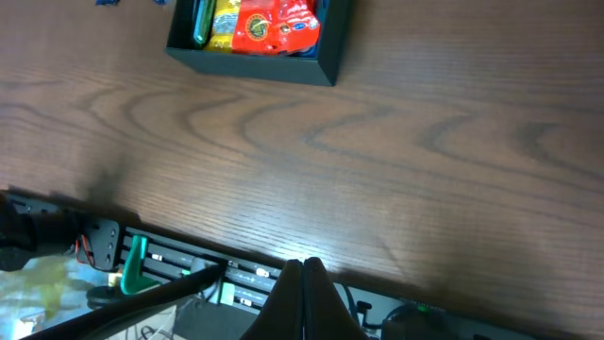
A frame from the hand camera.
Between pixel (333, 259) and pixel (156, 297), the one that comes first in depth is pixel (156, 297).
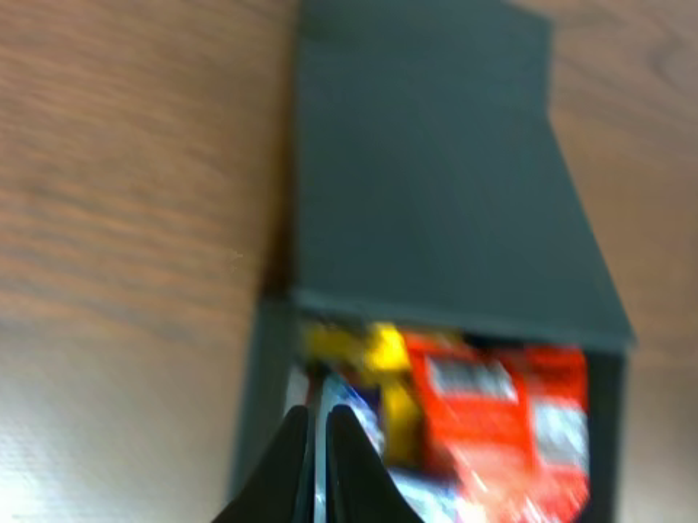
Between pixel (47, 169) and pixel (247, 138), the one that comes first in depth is pixel (47, 169).
